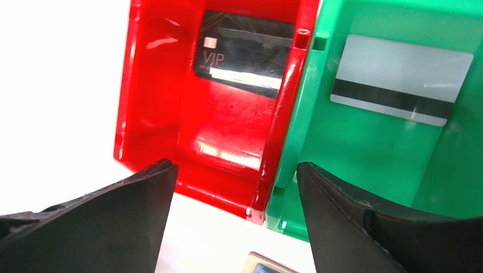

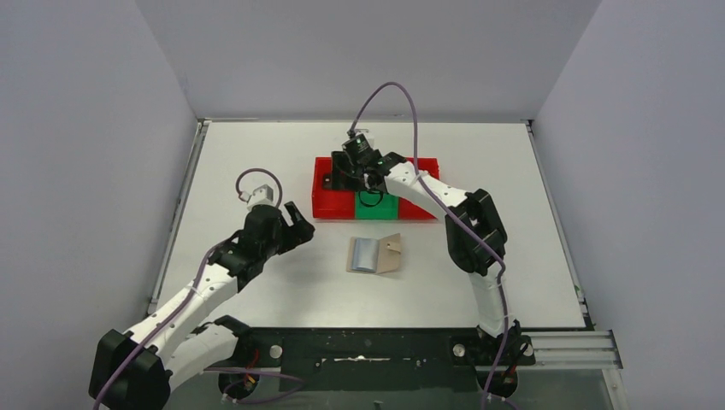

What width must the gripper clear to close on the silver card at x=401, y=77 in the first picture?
roughly 0.055 m
